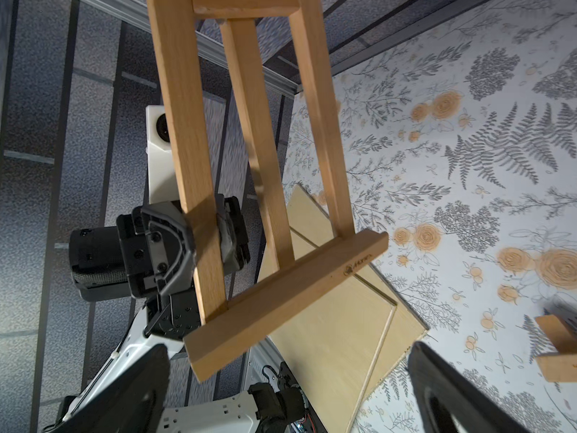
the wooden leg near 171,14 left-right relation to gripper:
Left
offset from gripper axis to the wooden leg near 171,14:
0.058 metres to the left, 0.118 metres up
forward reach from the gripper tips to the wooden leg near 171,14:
0.085 metres
